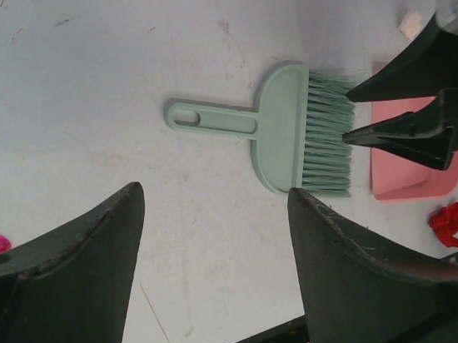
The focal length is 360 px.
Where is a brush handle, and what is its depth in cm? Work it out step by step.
Position in the image: (224, 121)
Edges: (210, 133), (213, 107)
Span in pixels = √((213 - 210)² + (133 - 107)²) = 26 px
True span ≈ 2.1 cm
Depth = focal length · true span / span in pixels = 360 · 2.1 / 26 = 29.1 cm
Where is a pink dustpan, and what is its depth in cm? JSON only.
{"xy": [405, 181], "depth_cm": 41.5}
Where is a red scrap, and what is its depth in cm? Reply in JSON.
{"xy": [452, 220], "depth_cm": 44.7}
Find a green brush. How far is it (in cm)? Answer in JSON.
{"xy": [300, 121], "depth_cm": 32.9}
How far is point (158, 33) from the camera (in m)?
0.265
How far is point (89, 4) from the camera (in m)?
0.240
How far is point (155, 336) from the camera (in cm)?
26.9
